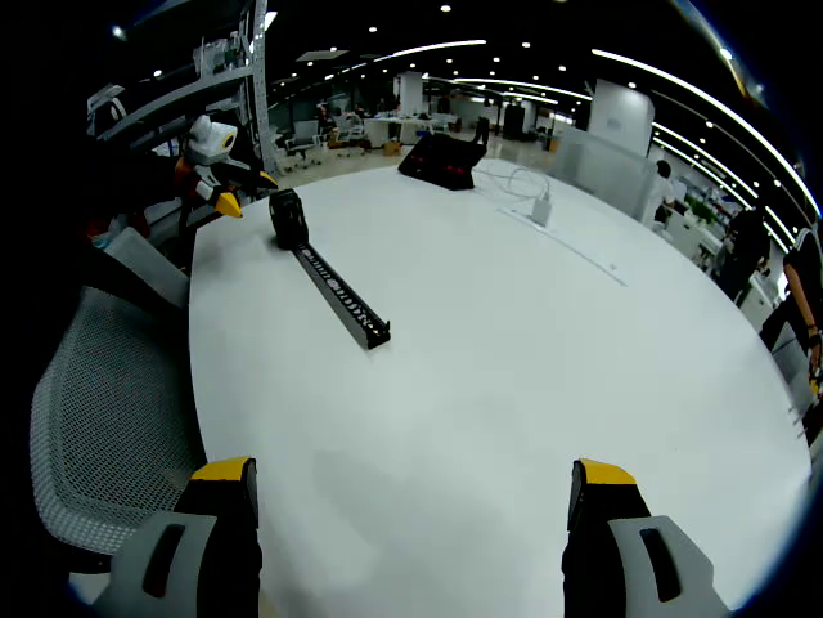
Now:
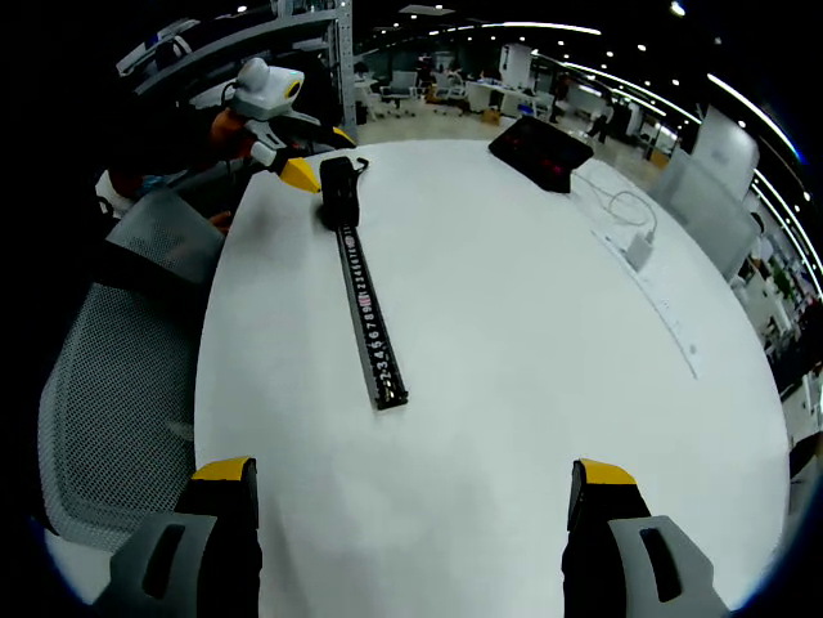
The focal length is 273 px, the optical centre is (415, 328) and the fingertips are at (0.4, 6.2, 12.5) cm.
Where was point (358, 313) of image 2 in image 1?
[331, 293]
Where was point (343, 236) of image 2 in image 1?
[300, 250]
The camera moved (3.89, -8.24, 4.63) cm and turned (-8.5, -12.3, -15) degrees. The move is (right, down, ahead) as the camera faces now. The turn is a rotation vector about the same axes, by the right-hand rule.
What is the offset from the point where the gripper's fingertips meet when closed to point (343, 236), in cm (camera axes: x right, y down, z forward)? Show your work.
Match in image 1: (300, 250)
Lens distortion: too large to triangulate
Depth ≈ 30.9 cm
Right of the camera ≈ -8.6 cm
Down from the camera ≈ -11.2 cm
Offset = (right, down, depth) - fingertips = (-8.6, -11.2, 30.9) - (0.4, 6.2, 12.5) = (-9.0, -17.4, 18.4) cm
Between the fingers? no
